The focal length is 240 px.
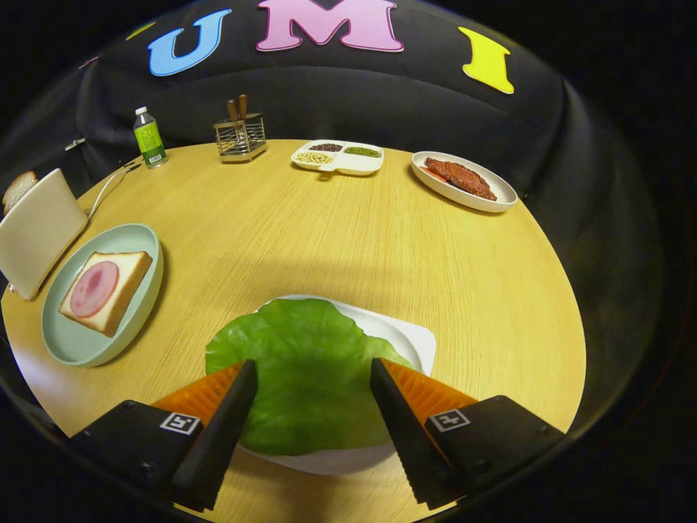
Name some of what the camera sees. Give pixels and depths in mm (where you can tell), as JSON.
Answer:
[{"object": "pale green plate", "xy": [136, 243], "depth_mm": 204}, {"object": "green bottle", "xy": [149, 138], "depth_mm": 355}, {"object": "white tray", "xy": [409, 338], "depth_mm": 165}, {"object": "cable", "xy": [102, 192]}, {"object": "broad green lettuce leaf", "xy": [303, 363], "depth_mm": 127}, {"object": "cream toaster", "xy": [36, 232]}]

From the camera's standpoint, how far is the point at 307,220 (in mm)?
277

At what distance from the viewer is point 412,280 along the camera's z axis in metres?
0.222

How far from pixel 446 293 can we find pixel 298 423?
177 mm

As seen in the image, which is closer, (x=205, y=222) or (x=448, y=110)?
(x=205, y=222)

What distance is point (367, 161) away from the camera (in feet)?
1.281

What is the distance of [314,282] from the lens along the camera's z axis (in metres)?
0.211

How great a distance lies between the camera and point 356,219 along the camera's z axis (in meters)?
0.285

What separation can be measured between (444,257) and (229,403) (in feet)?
0.807

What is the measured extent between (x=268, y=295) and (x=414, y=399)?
15.0cm

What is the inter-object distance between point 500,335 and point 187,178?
563 millimetres

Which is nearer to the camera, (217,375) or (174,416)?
(174,416)

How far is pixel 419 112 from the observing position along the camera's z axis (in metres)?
0.484

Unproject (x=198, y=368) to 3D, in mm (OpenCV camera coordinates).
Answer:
(-111, 93, 136)

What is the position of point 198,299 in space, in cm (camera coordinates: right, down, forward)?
(-13.5, 3.9, 18.2)

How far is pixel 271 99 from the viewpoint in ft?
1.572

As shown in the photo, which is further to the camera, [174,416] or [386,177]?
[386,177]

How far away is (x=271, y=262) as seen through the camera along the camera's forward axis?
224 mm
